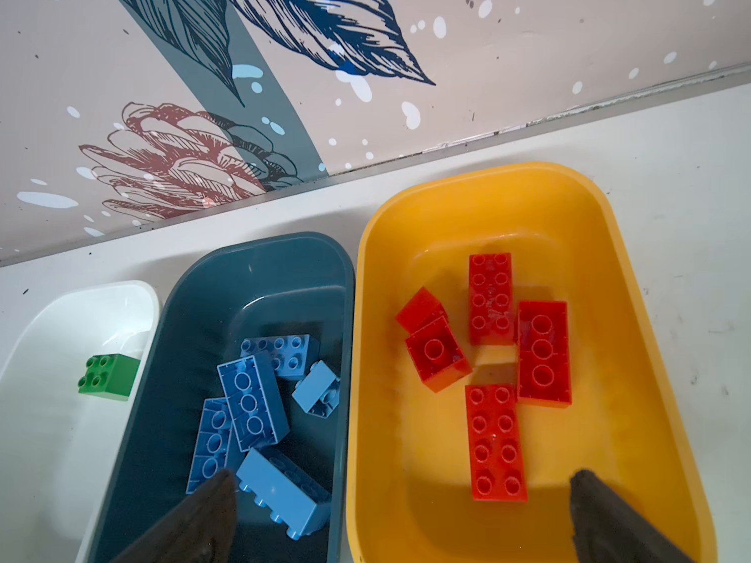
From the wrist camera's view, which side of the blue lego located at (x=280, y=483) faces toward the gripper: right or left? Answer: right
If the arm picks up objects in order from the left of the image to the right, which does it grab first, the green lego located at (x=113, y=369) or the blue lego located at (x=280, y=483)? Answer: the green lego
